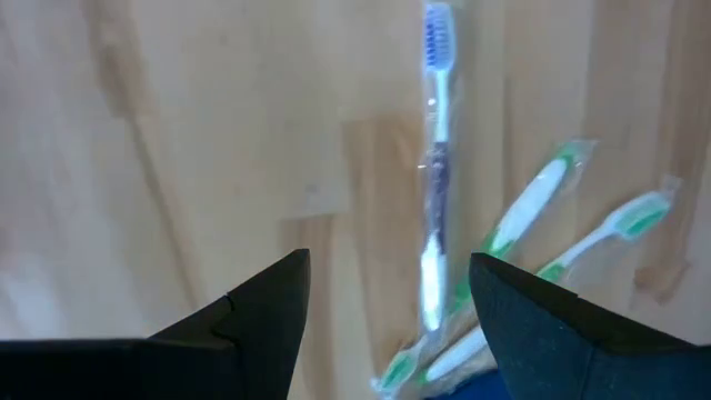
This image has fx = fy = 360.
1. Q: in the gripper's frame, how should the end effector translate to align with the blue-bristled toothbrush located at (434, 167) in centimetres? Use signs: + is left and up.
-3.1, 0.7
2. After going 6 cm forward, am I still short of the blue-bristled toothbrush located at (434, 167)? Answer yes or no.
yes
